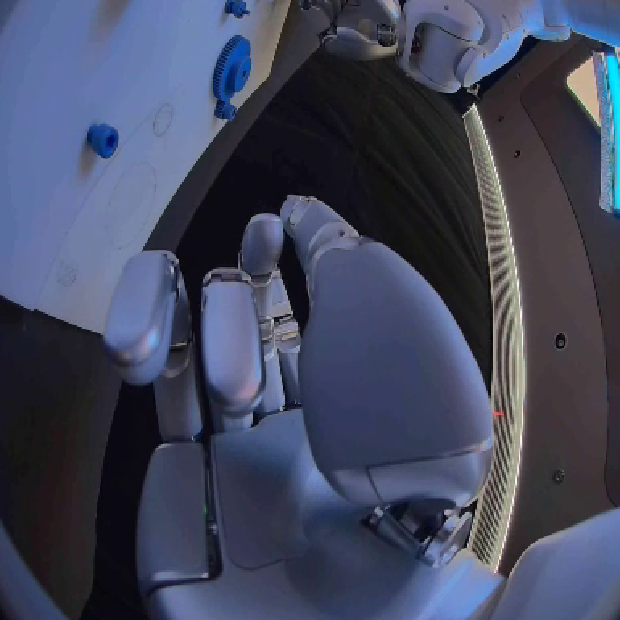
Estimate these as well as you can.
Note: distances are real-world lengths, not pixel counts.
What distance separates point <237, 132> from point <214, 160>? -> Approximately 3.0 inches.
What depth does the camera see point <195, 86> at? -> Approximately 5.3 inches.
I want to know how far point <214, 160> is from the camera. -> Approximately 12.1 inches.
